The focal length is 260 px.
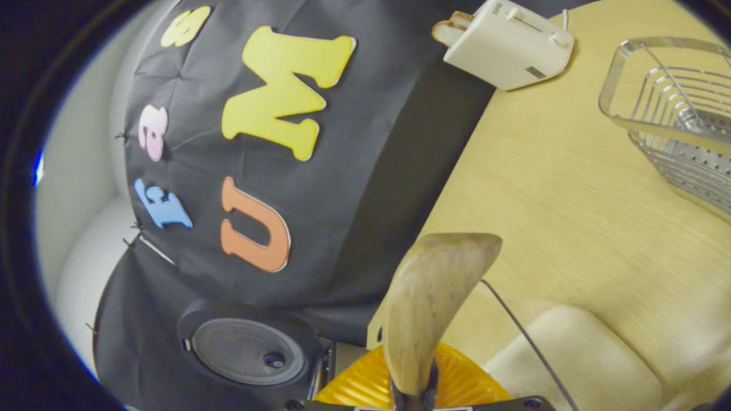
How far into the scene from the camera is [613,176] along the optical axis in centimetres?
17.1

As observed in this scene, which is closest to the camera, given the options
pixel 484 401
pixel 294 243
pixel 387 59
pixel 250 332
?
pixel 484 401

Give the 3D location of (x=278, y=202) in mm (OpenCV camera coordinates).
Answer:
(-249, -18, 721)

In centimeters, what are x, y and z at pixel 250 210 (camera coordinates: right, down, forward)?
(-35.3, 0.4, 74.9)

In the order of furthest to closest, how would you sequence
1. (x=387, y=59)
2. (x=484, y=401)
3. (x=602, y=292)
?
(x=387, y=59) → (x=602, y=292) → (x=484, y=401)

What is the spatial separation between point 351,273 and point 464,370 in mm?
752

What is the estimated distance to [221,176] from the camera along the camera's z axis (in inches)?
27.83

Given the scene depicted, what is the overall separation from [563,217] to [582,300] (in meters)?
0.11

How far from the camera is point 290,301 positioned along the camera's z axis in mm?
913

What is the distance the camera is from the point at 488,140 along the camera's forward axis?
18.54 inches

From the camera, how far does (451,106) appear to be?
0.54m

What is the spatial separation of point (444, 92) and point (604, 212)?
46.5cm

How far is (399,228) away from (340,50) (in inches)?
21.46

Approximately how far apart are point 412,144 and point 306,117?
0.26 meters

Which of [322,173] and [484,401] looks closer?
[484,401]

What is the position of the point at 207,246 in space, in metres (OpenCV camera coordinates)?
(-0.607, 0.145, 0.850)

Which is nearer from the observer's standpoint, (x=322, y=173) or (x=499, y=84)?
(x=499, y=84)

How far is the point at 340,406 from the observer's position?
6.1cm

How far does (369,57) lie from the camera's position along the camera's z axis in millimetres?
501

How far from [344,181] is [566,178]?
19.98 inches

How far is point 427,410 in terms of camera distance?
0.06 m

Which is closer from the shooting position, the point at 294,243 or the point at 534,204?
the point at 534,204

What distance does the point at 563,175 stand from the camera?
247 millimetres
